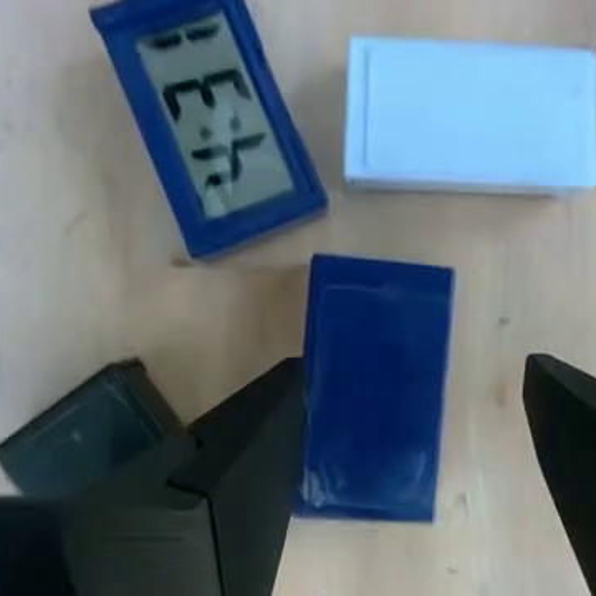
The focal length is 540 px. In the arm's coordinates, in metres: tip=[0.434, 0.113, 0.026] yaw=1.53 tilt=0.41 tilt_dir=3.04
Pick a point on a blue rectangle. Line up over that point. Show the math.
Blue rectangle: pixel (381, 300)
Going straight down, the gripper lands at: (420, 380)
Offset right in the picture ≈ -0.010 m
Offset up in the picture ≈ 0.019 m
Picture right, in the arm's axes = (cos(yaw), sin(yaw)) = (cos(1.53), sin(1.53)) = (0.041, 0.999)
Picture up, in the arm's axes = (-sin(yaw), cos(yaw)) = (-0.999, 0.041)
Move = offset right × picture right + offset up × picture up = -0.010 × (0.041, 0.999) + 0.019 × (-0.999, 0.041) = (-0.019, -0.009) m
New position = tip + move = (0.434, 0.113) + (-0.019, -0.009) = (0.415, 0.104) m
Length of the move = √((-0.019)² + (-0.009)²) = 0.021 m
Lined up before the move (within 0.02 m)? 0.021 ≥ 0.02, so no
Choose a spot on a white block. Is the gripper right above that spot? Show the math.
White block: pixel (472, 115)
Going straight down, the gripper lands at: (420, 380)
Offset right in the picture ≈ 0.012 m
Offset up in the picture ≈ 0.064 m
Picture right, in the arm's axes = (cos(yaw), sin(yaw)) = (cos(1.53), sin(1.53)) = (0.041, 0.999)
Picture up, in the arm's axes = (-sin(yaw), cos(yaw)) = (-0.999, 0.041)
Move = offset right × picture right + offset up × picture up = 0.012 × (0.041, 0.999) + 0.064 × (-0.999, 0.041) = (-0.063, 0.015) m
New position = tip + move = (0.434, 0.113) + (-0.063, 0.015) = (0.371, 0.128) m
Length of the move = √((-0.063)² + 0.015²) = 0.065 m
Lined up (within 0.02 m)? 0.065 ≥ 0.02, so no
